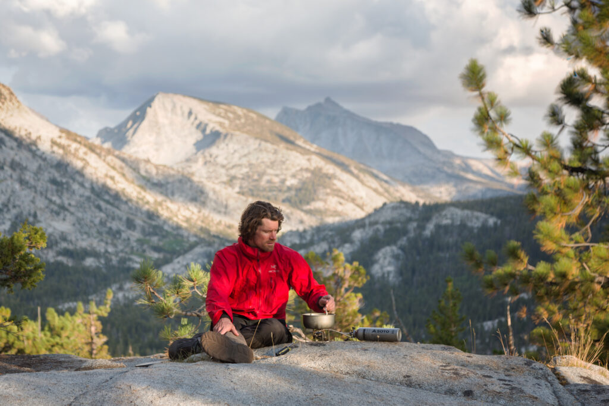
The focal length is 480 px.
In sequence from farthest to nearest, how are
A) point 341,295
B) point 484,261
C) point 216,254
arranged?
point 341,295, point 484,261, point 216,254

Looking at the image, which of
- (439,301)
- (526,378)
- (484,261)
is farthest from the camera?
(439,301)

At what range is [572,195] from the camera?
10.9m

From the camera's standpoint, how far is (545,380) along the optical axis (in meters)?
5.70

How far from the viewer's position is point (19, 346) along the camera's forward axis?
20.1m

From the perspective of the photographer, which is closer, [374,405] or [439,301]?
[374,405]

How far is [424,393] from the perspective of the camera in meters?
5.23

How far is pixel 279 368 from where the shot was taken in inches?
222

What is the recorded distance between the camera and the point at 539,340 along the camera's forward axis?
43.8 ft

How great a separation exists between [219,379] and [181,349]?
197 cm

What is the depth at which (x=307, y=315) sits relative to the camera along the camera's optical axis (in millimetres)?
7039

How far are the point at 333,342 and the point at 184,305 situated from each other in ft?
18.3

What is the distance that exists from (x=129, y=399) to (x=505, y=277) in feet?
31.5

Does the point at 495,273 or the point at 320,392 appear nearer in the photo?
the point at 320,392

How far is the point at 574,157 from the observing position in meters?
11.6

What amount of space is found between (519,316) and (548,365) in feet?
21.7

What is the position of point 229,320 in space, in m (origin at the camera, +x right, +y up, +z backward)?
(-0.97, -1.52, -6.18)

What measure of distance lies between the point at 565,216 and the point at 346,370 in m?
7.59

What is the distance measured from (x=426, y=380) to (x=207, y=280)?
225 inches

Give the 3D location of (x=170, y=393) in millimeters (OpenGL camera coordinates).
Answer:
(-1258, -1791, -4488)

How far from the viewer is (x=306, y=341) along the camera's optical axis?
24.3 ft

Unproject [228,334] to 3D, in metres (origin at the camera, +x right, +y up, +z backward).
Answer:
(-0.98, -1.69, -6.12)

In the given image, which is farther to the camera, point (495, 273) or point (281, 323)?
point (495, 273)
